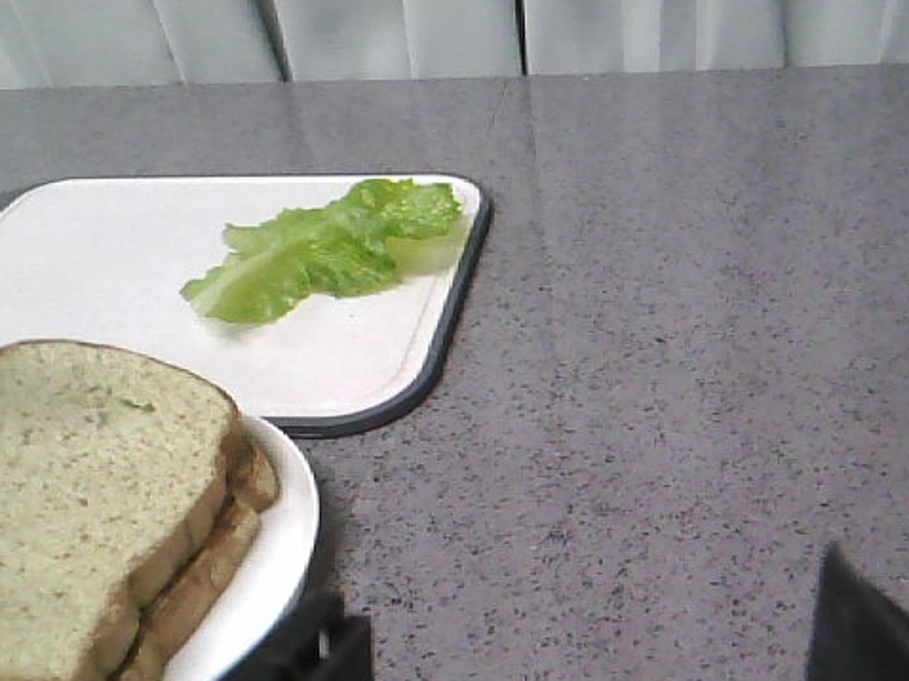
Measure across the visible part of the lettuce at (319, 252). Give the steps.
True span ≈ 15.2 cm
Edges: (184, 297), (459, 206)
Span in the image = sqrt((459 - 184)^2 + (297 - 206)^2) = 290 px
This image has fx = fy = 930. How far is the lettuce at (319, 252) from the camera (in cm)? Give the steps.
Depth = focal length * true span / span in the image = 930 * 15.2 / 290 = 48.7 cm
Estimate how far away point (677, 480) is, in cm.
37.8
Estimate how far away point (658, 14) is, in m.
0.71
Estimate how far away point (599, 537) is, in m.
0.36
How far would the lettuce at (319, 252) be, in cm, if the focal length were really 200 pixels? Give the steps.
Depth = focal length * true span / span in the image = 200 * 15.2 / 290 = 10.5 cm
